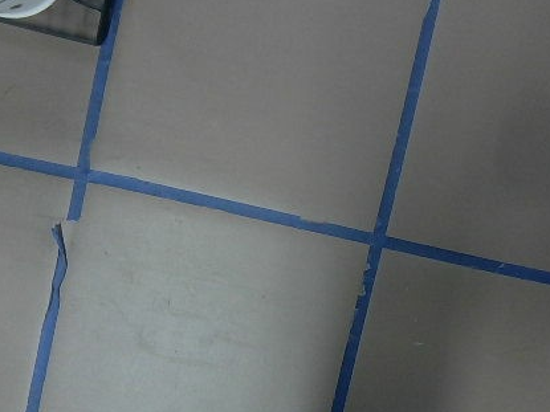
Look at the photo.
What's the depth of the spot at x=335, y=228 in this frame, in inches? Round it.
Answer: Approximately 19 inches.
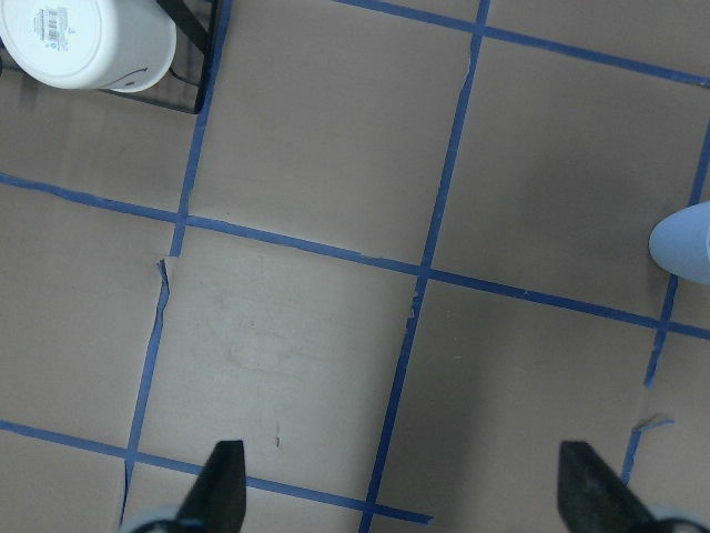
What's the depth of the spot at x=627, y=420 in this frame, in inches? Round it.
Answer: Approximately 20 inches.
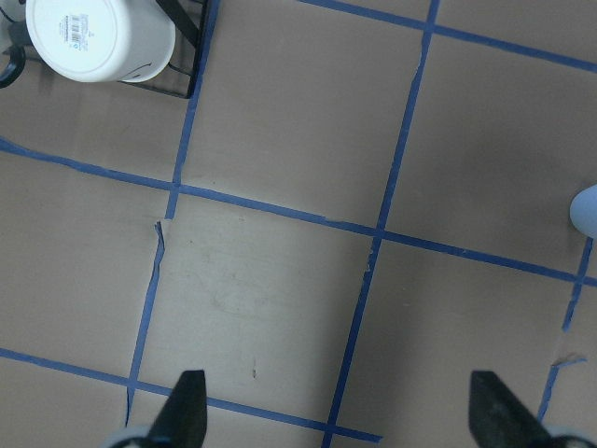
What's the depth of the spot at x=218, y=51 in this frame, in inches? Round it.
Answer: Approximately 19 inches.
